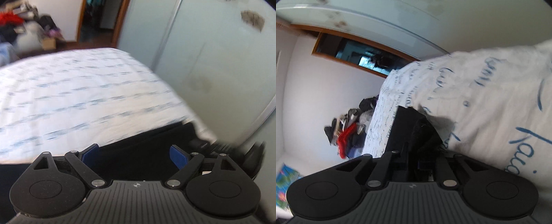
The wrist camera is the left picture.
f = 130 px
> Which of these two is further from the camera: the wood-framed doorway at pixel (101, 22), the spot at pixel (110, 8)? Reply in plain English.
The wood-framed doorway at pixel (101, 22) is the more distant one.
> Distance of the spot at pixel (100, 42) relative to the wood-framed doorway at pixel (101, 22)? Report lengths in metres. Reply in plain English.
Around 1.62 m, point to point.
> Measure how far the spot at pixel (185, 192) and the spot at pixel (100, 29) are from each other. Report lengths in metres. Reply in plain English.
4.16 m or so.
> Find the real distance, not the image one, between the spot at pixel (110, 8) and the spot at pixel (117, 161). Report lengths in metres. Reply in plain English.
Around 4.04 m.
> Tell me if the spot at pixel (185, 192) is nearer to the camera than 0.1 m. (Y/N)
Y
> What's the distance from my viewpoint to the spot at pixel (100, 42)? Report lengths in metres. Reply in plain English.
About 2.28 m.
